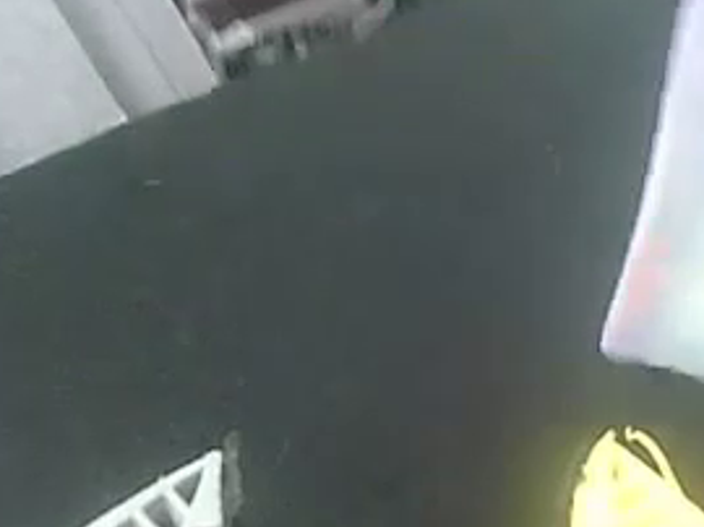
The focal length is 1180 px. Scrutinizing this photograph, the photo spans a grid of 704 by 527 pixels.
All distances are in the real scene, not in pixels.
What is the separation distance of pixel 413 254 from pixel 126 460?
4.72 inches

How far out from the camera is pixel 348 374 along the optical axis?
370 mm

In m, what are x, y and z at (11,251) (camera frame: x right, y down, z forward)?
(-0.127, -0.004, 0.442)

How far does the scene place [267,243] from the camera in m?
0.424

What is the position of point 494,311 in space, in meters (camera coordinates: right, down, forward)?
(0.046, 0.016, 0.380)

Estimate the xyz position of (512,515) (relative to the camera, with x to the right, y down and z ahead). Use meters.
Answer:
(0.044, 0.069, 0.322)

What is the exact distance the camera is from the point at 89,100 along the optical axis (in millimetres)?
675

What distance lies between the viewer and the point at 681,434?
0.333m

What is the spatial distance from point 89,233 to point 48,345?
0.192ft

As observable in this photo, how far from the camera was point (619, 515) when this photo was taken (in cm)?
12.7

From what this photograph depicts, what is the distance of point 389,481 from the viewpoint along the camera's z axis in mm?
337

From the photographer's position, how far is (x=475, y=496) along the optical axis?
0.329 meters

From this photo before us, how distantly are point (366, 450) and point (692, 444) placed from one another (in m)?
0.092

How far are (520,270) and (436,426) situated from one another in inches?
2.78

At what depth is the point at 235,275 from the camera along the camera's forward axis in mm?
413

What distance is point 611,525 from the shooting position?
12.5 centimetres
